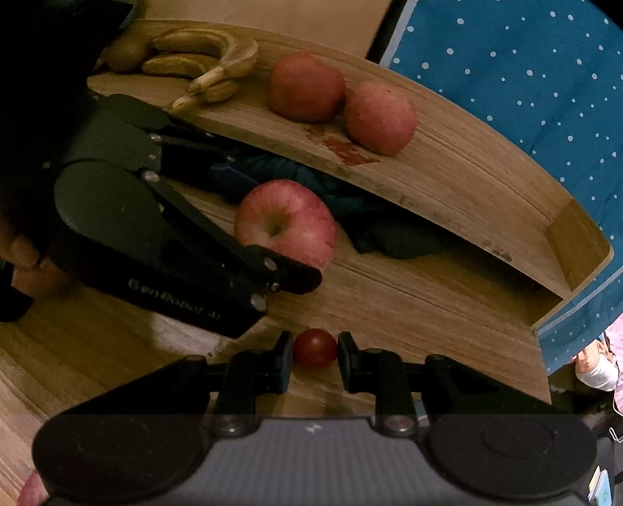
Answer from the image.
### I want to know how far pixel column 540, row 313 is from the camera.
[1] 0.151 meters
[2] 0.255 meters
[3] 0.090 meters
[2] 0.255 meters

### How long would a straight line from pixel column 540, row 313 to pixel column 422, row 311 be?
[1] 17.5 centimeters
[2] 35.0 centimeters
[1] 17.5 centimeters

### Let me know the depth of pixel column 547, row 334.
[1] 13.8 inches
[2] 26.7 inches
[1] 13.8 inches

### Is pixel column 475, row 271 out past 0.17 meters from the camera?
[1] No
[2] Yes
[2] Yes

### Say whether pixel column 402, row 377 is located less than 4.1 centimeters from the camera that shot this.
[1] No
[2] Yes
[1] No

